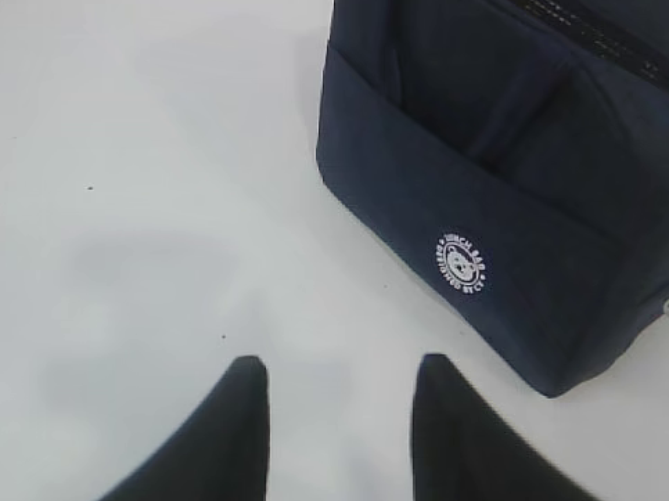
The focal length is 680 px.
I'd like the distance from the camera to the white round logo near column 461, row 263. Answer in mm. The white round logo near column 461, row 263 sits about 366 mm away.
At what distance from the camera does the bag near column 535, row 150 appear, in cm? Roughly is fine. Maybe 30 cm.
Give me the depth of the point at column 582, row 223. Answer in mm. The depth is 299 mm.
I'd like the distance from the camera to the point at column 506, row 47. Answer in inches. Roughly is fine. Around 12 in.
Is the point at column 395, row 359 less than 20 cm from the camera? no
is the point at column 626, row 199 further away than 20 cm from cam yes
